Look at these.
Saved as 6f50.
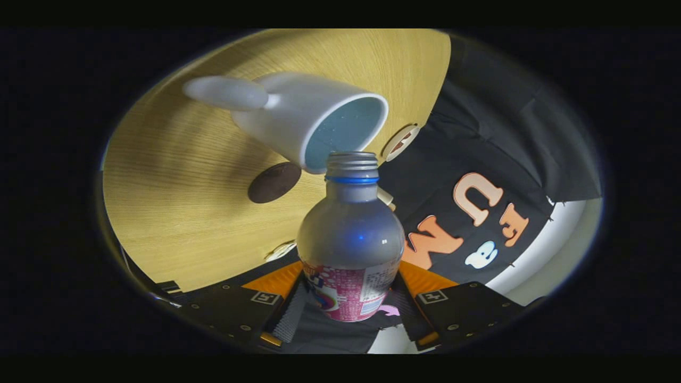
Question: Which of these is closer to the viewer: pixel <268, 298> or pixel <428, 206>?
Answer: pixel <268, 298>

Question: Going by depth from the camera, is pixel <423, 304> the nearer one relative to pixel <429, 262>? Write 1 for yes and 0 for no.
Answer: 1

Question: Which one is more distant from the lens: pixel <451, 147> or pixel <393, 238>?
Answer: pixel <451, 147>

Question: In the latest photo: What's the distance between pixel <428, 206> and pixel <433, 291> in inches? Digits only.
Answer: 31.6

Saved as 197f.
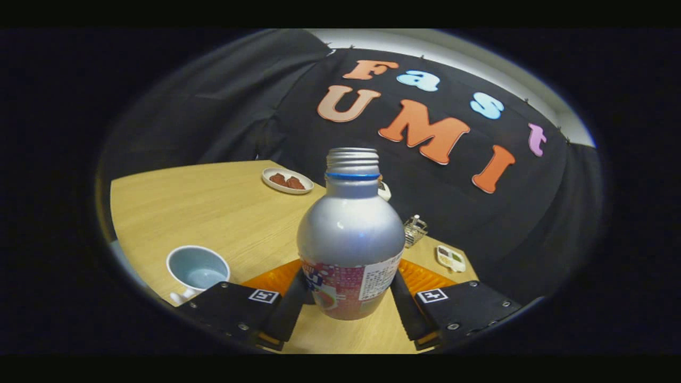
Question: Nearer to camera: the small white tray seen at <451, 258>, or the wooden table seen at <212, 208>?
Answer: wooden table

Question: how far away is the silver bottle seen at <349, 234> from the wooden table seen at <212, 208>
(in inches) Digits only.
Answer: 16.6

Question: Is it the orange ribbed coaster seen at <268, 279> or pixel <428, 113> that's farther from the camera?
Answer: pixel <428, 113>

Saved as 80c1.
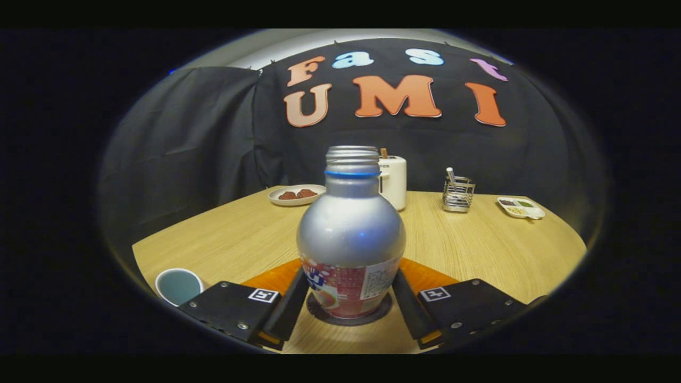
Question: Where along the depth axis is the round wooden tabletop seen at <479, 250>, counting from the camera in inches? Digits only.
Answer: 8.3

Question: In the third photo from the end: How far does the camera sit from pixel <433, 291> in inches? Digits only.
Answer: 2.9

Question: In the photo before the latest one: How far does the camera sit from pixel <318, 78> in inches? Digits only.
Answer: 32.4

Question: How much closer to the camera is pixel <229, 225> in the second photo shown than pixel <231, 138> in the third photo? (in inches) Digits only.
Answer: 20.0

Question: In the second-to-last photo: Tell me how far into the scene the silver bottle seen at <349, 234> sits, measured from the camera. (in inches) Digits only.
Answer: 3.4

